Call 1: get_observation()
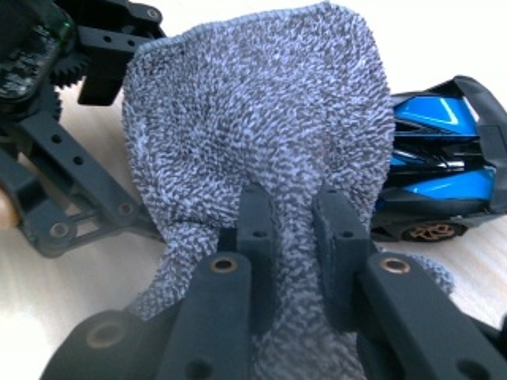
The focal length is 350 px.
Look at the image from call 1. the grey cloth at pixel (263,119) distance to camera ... 10 centimetres
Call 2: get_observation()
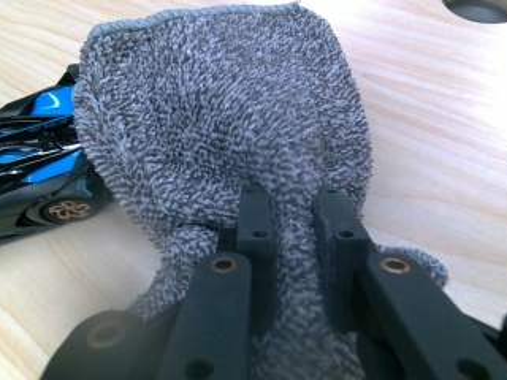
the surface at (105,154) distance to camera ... 11 centimetres
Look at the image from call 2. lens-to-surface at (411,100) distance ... 18 centimetres
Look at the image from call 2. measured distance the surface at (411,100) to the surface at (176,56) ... 12 centimetres
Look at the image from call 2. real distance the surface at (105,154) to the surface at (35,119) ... 8 centimetres
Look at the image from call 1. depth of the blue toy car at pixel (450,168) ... 14 centimetres
